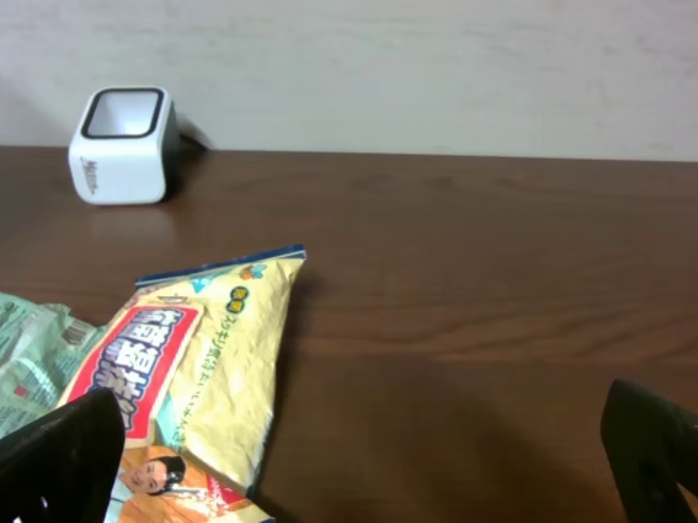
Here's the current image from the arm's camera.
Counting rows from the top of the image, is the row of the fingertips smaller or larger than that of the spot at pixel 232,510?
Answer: smaller
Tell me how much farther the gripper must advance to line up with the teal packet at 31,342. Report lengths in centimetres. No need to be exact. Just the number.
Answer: 15
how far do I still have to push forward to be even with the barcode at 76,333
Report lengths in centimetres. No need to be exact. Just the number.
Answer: 17
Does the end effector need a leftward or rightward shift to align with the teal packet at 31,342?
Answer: left
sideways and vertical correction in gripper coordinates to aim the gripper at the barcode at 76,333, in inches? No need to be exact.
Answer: left 7, then down 4
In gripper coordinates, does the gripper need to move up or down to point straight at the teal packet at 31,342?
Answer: down
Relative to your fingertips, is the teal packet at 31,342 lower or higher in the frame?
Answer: higher
